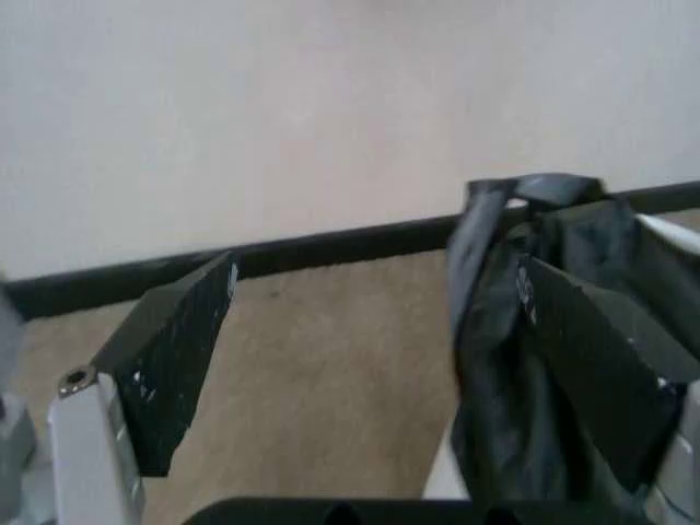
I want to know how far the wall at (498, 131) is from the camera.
Roughly 19.9 in from the viewpoint.
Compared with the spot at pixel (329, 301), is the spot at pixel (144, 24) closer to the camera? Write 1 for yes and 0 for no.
1
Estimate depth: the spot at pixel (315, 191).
It's about 19.1 in away.
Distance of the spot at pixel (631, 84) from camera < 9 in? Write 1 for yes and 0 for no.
0
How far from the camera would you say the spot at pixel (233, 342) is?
Roughly 19.4 in from the viewpoint.
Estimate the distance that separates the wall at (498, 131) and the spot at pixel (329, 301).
roughly 12.1 in
